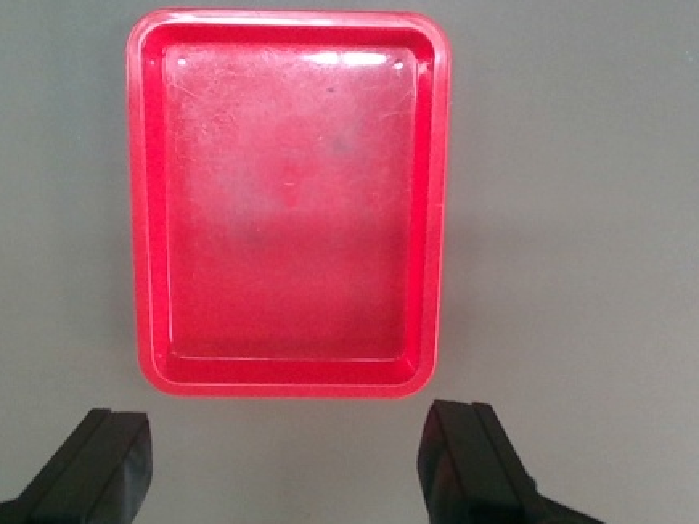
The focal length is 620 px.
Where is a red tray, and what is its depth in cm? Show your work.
Location: (288, 131)
Opposite edges: (284, 394), (289, 12)
Span in the image = sqrt((289 - 284)^2 + (394 - 12)^2) = 382 px
Actual span ≈ 32.9 cm
Depth = focal length * actual span / span in the image = 620 * 32.9 / 382 = 53.4 cm
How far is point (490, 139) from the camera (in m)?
0.55
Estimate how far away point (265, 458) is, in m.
0.60
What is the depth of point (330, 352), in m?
0.58
